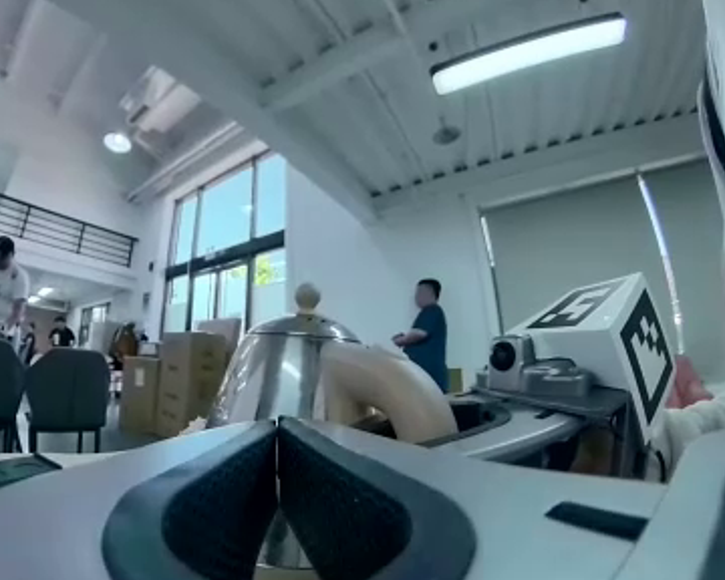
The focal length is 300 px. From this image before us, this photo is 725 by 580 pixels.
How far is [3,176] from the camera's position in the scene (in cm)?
287.7

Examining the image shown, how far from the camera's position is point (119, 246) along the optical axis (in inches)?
194.96

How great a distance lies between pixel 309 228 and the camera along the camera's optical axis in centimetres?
407.5

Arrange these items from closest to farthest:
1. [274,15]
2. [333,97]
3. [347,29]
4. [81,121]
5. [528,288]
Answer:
[274,15] < [347,29] < [333,97] < [528,288] < [81,121]

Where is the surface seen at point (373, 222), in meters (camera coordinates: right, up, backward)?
(0.151, 0.817, -3.740)

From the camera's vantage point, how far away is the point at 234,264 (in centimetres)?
468.9

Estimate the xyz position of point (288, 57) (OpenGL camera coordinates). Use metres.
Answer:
(-0.389, 1.524, -1.640)

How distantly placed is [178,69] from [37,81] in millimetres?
5753

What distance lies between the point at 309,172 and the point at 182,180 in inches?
160.09

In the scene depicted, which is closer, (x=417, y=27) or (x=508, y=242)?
(x=417, y=27)

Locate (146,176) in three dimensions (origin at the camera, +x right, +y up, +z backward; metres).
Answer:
(-4.907, 2.697, -5.558)

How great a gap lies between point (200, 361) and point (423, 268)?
8.273ft

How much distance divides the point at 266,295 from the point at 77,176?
495.4cm

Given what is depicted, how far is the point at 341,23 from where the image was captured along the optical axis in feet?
4.839

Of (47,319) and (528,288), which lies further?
(47,319)

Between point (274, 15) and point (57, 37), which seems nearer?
point (274, 15)

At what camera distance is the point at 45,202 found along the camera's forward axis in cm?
361.9

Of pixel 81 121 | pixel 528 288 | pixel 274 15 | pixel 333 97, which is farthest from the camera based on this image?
pixel 81 121

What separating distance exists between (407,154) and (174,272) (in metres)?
4.651

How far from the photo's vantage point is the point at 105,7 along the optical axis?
0.733m

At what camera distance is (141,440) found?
2.137m

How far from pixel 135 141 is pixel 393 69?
5.870m

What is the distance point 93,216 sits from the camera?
452.3 cm
